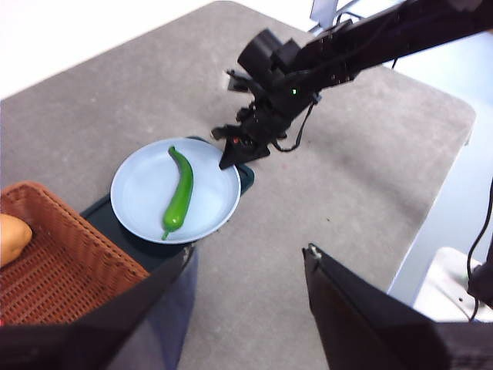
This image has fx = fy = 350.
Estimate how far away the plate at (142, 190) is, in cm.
55.5
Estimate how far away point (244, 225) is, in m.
0.561
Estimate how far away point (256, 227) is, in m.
0.559
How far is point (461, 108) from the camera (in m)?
0.813
